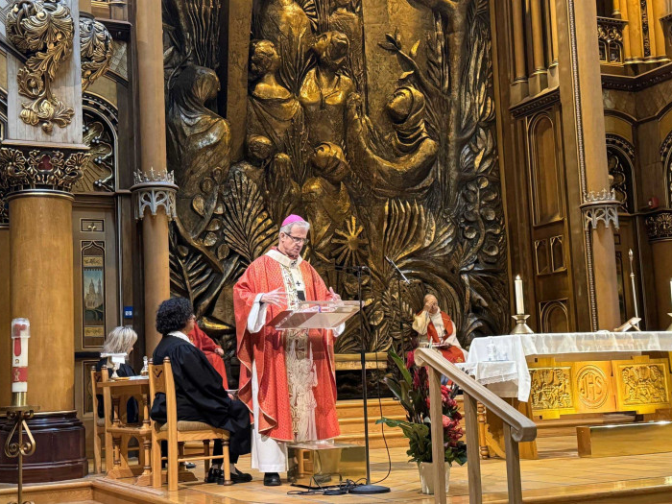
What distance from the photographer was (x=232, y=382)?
11.5 meters

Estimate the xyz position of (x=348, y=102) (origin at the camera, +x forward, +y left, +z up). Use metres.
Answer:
(12.92, -0.18, 2.03)

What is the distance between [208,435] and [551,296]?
775cm

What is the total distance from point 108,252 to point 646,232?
7.87 metres

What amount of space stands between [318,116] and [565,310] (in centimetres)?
424

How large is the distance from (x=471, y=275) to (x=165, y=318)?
23.8 feet

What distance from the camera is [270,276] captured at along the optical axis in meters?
6.81

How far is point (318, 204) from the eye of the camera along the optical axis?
41.0ft

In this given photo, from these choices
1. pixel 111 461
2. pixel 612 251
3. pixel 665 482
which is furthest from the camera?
pixel 612 251

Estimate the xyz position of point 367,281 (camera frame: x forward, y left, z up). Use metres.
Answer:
(12.61, -0.41, -0.39)

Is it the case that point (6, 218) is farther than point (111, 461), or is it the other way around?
point (6, 218)

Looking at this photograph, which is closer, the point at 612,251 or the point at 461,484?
the point at 461,484

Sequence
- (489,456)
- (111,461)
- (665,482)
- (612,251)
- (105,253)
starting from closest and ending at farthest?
(665,482) < (111,461) < (489,456) < (105,253) < (612,251)

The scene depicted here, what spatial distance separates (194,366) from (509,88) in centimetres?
876

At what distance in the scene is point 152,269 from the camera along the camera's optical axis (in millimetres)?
9762

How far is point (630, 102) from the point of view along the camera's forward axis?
1395cm

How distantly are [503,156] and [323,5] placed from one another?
135 inches

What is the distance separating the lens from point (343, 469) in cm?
626

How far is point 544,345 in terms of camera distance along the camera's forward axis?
8.01 meters

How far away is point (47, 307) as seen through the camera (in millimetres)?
7431

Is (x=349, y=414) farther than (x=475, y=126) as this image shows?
No

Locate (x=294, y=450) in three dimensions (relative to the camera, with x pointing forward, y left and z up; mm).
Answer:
(6592, 290, -1379)

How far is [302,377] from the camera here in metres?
6.69
